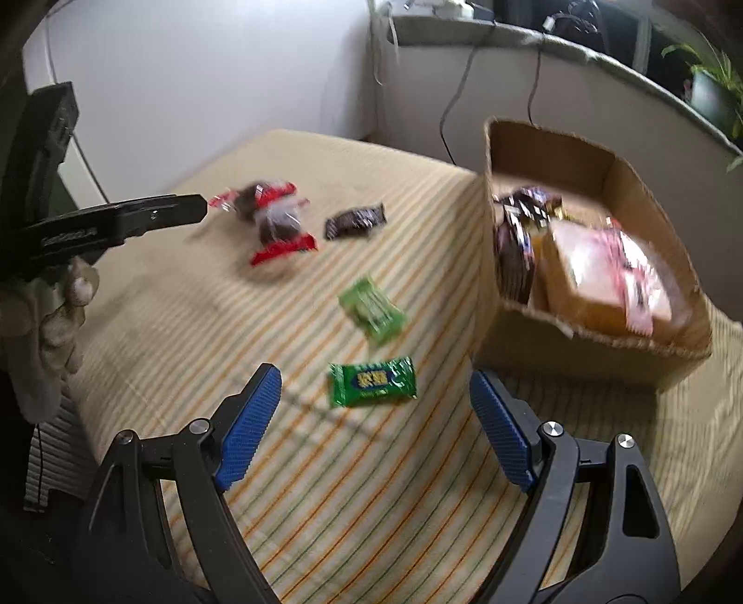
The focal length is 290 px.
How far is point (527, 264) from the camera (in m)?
0.116
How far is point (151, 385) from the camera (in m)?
0.149
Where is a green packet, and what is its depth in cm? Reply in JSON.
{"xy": [357, 384], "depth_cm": 14.8}
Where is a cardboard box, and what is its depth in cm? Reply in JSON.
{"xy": [597, 181], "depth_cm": 24.1}
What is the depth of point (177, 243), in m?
0.243
